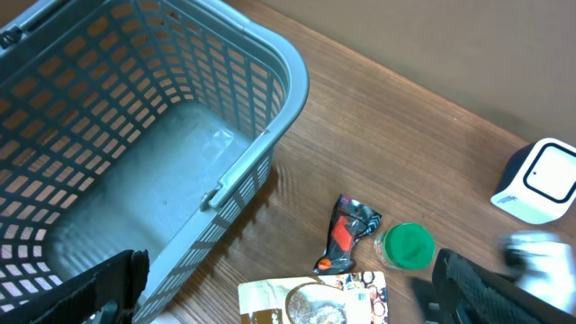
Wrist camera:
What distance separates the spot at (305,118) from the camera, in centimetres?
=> Close to 58.6cm.
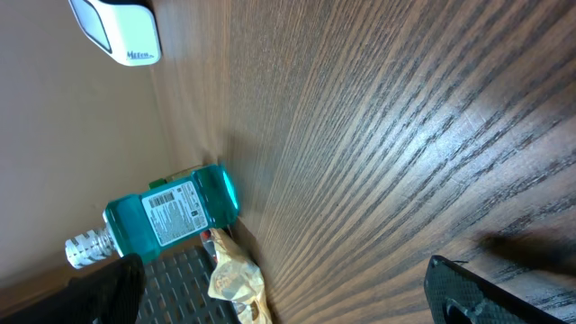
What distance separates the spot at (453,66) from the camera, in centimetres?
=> Close to 7.9cm.
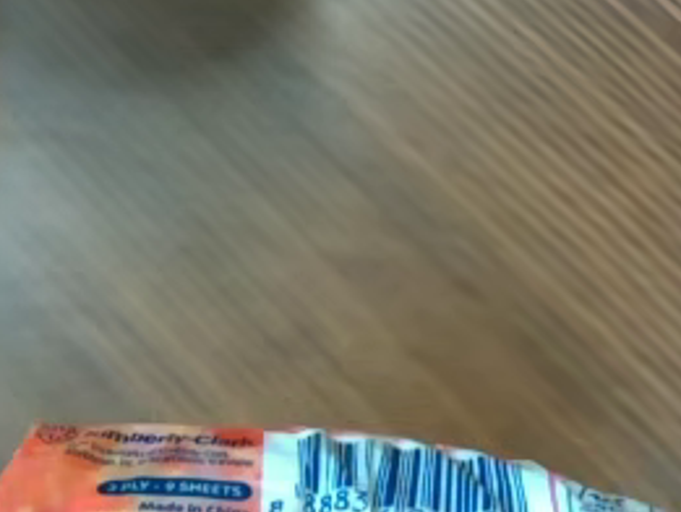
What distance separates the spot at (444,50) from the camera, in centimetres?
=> Close to 13.1cm.
